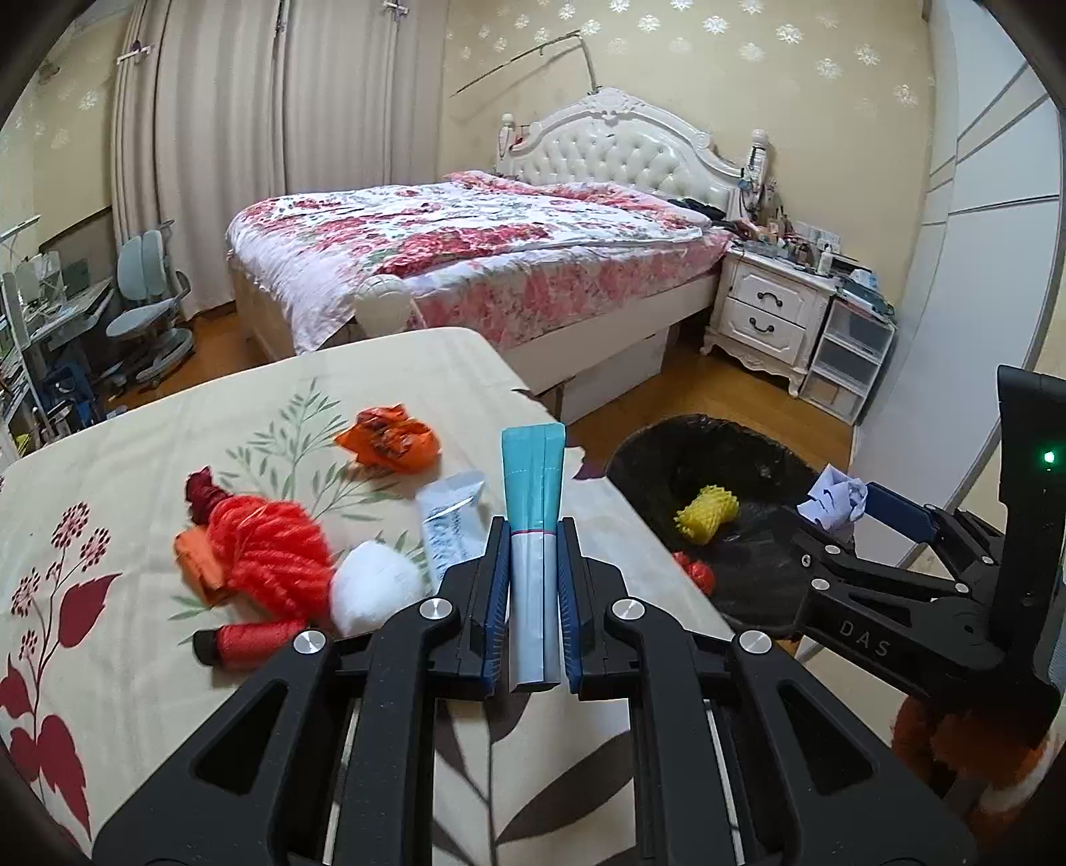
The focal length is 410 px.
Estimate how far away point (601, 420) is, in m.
1.402
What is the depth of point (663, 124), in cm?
173.6
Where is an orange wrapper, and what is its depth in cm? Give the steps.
Pixel: (390, 440)
Edges: (358, 414), (424, 470)
Size in pixels = sqrt((424 - 358)^2 + (470 - 414)^2) = 87 px
True size: about 5.4 cm
Depth = focal length * true size / size in pixels = 410 * 5.4 / 87 = 25.4 cm
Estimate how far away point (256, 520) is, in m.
0.160
